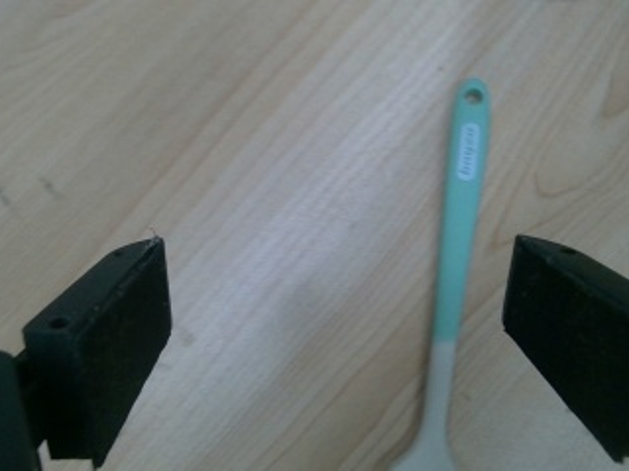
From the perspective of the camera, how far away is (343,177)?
0.612 feet

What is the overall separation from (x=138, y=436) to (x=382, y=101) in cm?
18.0

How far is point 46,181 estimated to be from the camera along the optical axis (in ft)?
0.65

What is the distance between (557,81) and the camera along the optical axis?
0.19 meters

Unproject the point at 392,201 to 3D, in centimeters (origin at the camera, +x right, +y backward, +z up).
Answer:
(3.3, -18.3, 1.5)

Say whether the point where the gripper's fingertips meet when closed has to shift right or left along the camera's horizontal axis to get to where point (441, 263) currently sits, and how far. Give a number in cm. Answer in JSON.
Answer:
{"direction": "right", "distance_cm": 4.7}

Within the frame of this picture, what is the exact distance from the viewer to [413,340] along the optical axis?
175 mm

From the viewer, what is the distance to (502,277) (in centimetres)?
17.6

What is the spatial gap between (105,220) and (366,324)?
12.8 centimetres

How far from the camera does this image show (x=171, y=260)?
18.8 cm

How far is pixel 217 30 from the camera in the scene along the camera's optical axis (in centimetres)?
20.2

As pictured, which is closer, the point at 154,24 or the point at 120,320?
the point at 120,320

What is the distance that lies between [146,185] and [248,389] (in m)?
0.10

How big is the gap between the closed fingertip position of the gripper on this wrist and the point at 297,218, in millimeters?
74

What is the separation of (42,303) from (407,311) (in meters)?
0.17

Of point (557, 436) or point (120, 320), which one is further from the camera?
point (557, 436)

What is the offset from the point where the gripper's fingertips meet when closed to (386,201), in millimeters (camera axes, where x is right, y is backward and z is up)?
(26, -70, 22)

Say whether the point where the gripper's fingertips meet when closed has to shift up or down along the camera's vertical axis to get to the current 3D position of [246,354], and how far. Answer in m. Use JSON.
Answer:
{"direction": "down", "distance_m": 0.043}

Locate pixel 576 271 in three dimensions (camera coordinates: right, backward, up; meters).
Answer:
(0.048, -0.081, -0.007)

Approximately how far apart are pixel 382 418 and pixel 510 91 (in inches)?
5.81

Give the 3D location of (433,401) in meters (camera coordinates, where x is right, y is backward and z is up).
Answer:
(0.046, -0.167, -0.064)

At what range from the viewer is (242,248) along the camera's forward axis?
18.6cm

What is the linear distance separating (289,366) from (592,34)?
0.19m

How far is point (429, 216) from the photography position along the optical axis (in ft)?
0.59

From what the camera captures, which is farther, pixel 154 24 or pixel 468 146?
pixel 154 24

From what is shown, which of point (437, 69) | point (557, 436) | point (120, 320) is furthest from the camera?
point (437, 69)

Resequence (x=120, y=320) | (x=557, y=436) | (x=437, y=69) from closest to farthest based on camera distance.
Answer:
1. (x=120, y=320)
2. (x=557, y=436)
3. (x=437, y=69)
